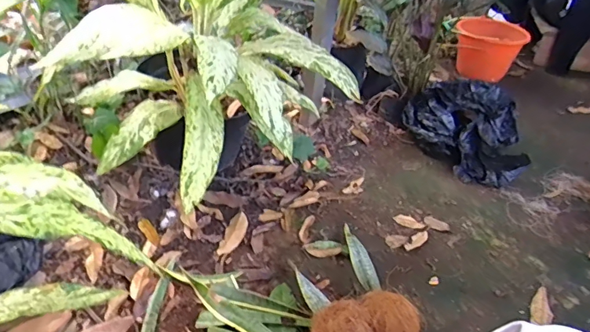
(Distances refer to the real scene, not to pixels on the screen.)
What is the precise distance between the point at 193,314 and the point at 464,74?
153.6 cm

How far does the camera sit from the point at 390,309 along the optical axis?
835mm

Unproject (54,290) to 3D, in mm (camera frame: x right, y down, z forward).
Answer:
(-387, 200, 733)

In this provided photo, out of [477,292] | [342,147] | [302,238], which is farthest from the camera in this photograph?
[342,147]

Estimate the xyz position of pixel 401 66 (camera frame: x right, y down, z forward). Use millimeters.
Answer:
(376, -351, 1608)

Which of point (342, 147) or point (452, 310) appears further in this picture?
point (342, 147)

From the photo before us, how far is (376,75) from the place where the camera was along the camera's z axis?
1.512m

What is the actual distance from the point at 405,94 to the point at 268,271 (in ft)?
2.491

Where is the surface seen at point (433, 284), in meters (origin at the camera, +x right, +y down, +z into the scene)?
(0.301, 0.257, 0.992)

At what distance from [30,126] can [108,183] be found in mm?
277

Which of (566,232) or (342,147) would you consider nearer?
(566,232)

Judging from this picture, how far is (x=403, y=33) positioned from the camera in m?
1.464

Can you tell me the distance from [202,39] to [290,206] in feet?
1.671

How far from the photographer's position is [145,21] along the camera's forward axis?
78.9cm

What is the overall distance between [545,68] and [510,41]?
0.353 meters

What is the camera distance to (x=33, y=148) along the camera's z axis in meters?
1.116

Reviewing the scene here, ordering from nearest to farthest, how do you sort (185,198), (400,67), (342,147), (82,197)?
(82,197) → (185,198) → (342,147) → (400,67)

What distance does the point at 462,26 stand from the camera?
1.699 metres

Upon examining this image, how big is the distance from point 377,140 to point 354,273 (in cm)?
56.3

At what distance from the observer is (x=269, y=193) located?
4.006ft

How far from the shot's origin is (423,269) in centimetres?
102.7

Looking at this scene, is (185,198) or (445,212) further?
(445,212)

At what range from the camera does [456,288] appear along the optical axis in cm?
98.7
